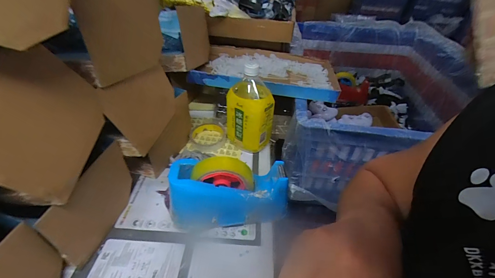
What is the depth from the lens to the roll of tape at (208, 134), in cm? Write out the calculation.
Edge pixels: (190, 136), (225, 135)
True size parallel to the image plane ≈ 8.6 cm
Size in the image = sqrt((225 - 190)^2 + (136 - 135)^2) = 35 px
Focal length ≈ 230 px
Depth = focal length * true size / size in the image = 230 * 8.6 / 35 = 56.5 cm
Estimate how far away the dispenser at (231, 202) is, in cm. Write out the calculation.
Edge pixels: (169, 194), (287, 194)
True size parallel to the image plane ≈ 20.1 cm
Size in the image = 287 - 169 = 118 px
Depth = focal length * true size / size in the image = 230 * 20.1 / 118 = 39.2 cm
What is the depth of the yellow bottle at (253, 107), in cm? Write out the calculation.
Edge pixels: (250, 63), (250, 152)
True size parallel to the image plane ≈ 20.0 cm
Size in the image = 152 - 63 = 89 px
Depth = focal length * true size / size in the image = 230 * 20.0 / 89 = 51.7 cm
